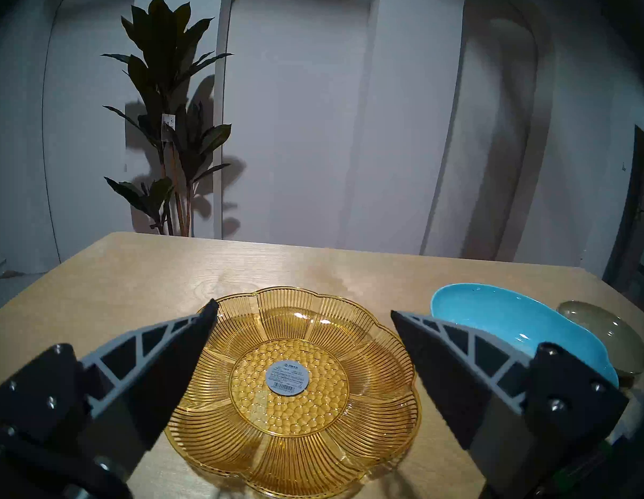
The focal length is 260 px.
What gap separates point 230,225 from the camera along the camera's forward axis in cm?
164.9

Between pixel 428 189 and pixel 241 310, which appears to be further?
pixel 428 189

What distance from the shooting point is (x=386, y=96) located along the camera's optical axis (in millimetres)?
1293

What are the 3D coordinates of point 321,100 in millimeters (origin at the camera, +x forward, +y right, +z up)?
(1433, 3, 863)

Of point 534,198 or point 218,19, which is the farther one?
point 534,198

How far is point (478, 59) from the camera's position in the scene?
4.684ft

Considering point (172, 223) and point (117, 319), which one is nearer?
point (117, 319)

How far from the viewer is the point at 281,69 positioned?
4.408 ft

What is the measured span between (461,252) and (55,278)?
219.8 cm

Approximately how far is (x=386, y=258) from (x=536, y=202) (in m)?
1.816

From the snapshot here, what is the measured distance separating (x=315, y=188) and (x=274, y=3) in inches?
43.08

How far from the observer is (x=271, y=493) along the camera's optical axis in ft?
0.401

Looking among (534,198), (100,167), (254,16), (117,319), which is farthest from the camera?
(534,198)

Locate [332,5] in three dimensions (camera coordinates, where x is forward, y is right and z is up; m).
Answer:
(1.233, 0.073, 1.372)

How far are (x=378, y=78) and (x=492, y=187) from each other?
115.7cm

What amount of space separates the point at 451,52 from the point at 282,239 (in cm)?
149.0

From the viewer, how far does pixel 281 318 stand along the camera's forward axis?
0.974 ft

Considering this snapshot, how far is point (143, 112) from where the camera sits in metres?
1.168

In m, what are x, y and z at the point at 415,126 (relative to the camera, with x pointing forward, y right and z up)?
(1.370, 0.519, 0.675)

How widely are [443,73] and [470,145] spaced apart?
559 millimetres

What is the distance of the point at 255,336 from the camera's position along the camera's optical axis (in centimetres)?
27.1

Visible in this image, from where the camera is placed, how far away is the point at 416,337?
9.0 cm

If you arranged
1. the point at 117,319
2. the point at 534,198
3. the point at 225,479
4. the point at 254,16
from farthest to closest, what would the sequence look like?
1. the point at 534,198
2. the point at 254,16
3. the point at 117,319
4. the point at 225,479
